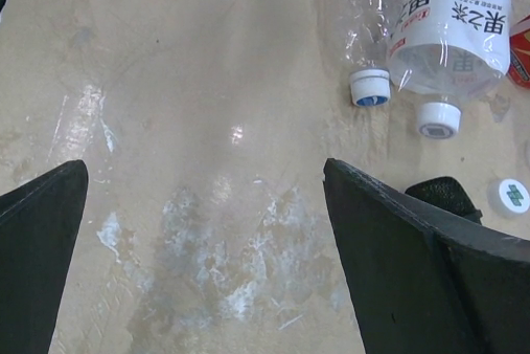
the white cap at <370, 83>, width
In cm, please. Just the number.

3.0

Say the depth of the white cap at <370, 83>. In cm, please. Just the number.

33.0

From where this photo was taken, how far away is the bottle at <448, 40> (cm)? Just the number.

30.7

